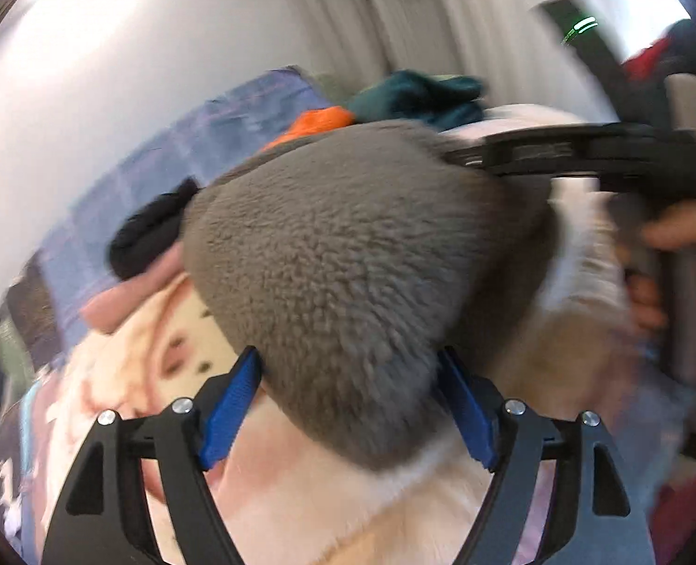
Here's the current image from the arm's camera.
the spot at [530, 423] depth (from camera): 6.2cm
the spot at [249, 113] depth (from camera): 102.2cm
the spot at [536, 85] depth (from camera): 70.8cm
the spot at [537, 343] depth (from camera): 13.2cm
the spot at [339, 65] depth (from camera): 126.5cm
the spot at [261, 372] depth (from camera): 11.7cm
